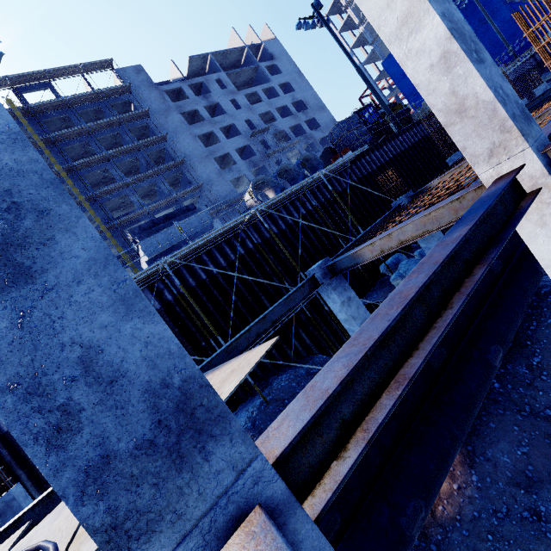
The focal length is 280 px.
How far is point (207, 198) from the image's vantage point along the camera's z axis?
3809 cm

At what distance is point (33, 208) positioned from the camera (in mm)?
1148

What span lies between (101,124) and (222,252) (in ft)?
112

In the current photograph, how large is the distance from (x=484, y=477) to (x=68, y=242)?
7.19 meters

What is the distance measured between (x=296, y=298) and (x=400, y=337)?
5.46 meters

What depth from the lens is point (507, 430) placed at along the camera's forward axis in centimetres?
533

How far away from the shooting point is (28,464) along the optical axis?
13.4 meters

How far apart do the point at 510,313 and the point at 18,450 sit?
20470mm

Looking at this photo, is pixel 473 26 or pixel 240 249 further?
pixel 473 26

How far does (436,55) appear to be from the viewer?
3.46 m

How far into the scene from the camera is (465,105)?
3.52 meters

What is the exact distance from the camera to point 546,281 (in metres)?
7.30

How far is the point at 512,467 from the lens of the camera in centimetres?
494

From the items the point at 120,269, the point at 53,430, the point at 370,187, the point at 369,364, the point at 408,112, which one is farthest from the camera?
the point at 408,112

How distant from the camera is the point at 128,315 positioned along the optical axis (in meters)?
1.18

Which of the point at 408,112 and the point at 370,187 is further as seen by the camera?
the point at 408,112

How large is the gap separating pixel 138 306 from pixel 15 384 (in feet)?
1.55

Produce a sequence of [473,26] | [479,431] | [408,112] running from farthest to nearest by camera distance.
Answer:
1. [473,26]
2. [408,112]
3. [479,431]

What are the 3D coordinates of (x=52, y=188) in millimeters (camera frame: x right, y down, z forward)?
(-969, -375, 1195)

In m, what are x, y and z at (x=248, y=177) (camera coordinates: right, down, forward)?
(-4.10, -14.77, 41.66)

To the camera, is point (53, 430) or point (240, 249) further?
point (240, 249)

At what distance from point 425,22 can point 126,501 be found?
16.9ft

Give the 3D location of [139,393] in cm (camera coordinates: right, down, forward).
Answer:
(-55, 48, 112)
